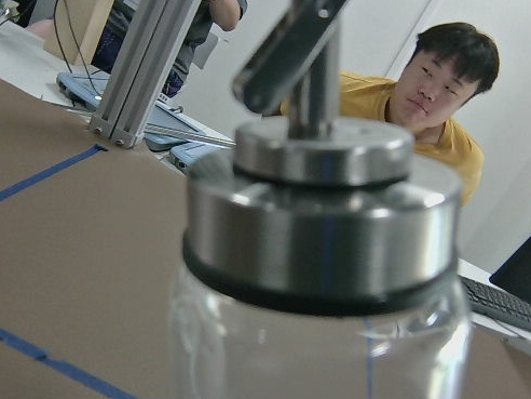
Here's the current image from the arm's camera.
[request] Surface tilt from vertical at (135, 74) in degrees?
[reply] approx. 0 deg
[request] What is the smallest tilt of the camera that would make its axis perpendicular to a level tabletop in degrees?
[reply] approx. 71 deg
